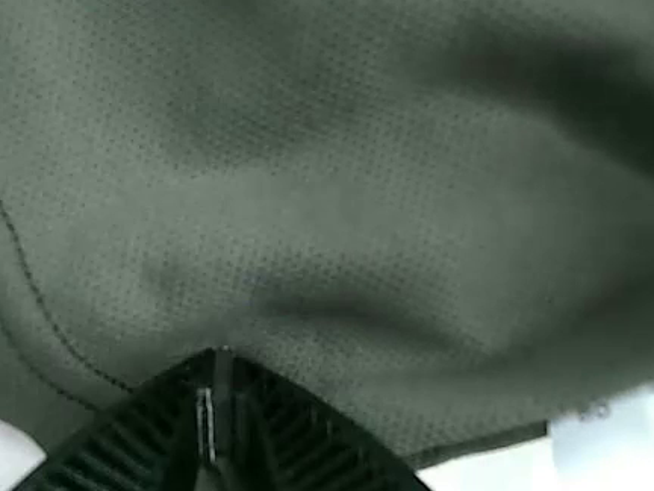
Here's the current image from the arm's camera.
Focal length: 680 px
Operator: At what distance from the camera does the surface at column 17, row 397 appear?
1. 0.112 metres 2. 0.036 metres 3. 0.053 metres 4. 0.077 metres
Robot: 1.
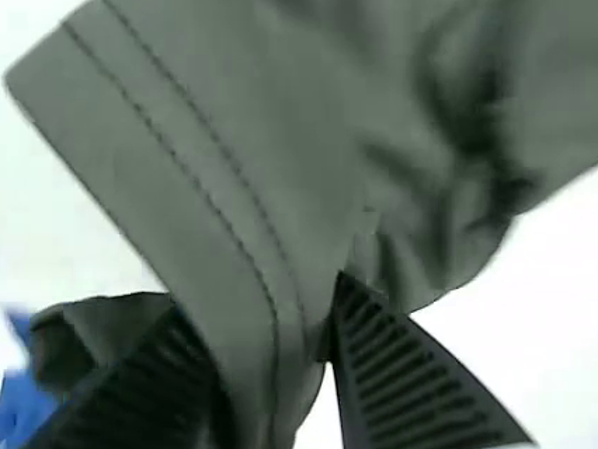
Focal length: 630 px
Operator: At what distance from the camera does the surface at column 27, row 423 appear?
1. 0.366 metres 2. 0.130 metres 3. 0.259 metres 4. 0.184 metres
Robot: 3.
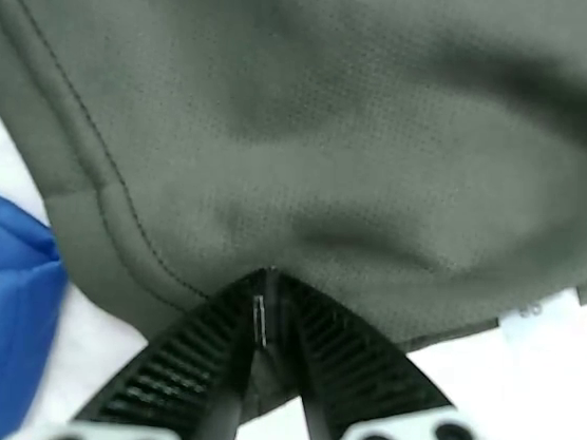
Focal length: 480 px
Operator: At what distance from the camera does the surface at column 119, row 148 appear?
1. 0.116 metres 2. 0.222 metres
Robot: 1.
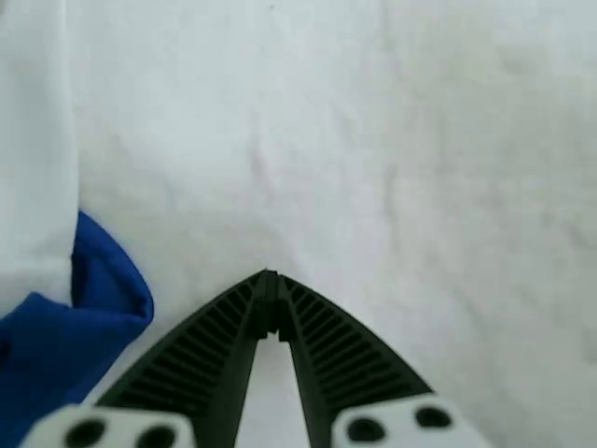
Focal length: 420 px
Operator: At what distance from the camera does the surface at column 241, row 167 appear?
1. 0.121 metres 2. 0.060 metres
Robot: 1.
